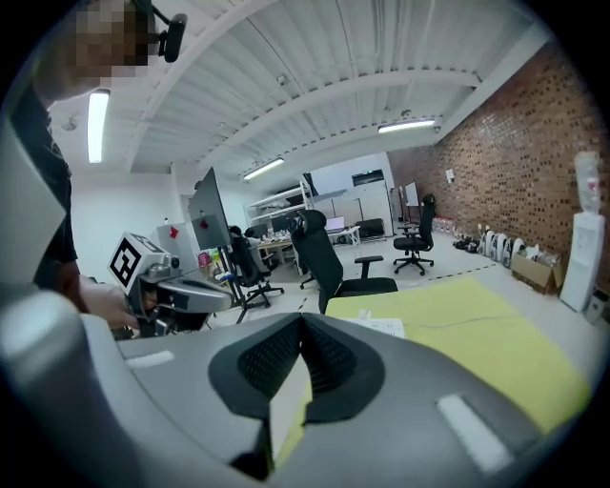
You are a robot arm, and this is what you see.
Order the spot at (351, 244) and the spot at (328, 153) by distance to the camera: which is closest?
Answer: spot at (328, 153)
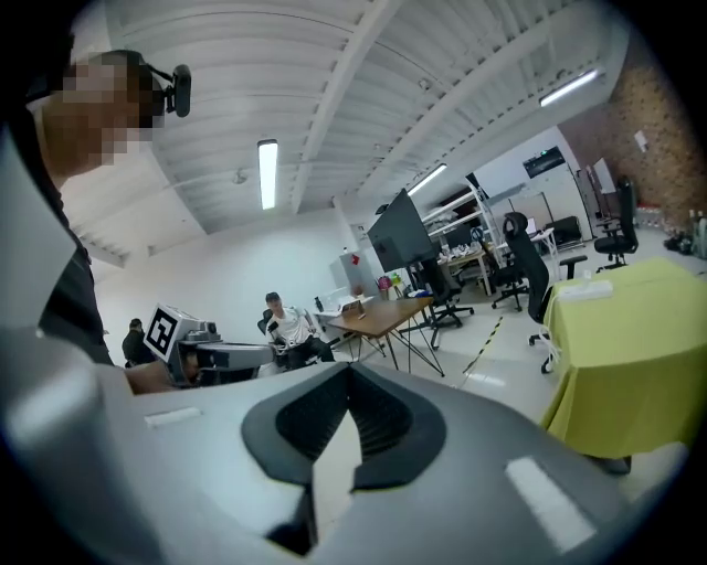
Order the spot at (218, 305) and the spot at (223, 171) by distance to the camera: which is closest?
Answer: spot at (223, 171)
